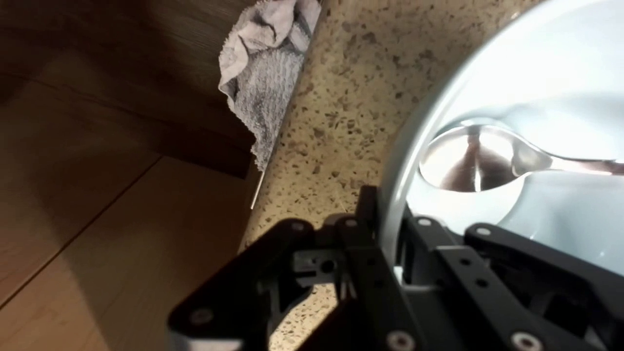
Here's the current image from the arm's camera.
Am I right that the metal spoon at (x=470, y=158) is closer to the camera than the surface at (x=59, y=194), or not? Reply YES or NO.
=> YES
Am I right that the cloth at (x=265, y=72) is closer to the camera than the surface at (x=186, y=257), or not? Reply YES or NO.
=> YES
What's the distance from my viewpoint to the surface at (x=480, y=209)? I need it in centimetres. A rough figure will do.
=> 22
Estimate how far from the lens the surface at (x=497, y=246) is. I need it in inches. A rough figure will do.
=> 5
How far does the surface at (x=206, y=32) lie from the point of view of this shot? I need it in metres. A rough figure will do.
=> 0.95
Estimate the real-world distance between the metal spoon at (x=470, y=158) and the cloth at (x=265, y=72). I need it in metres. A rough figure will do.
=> 0.16
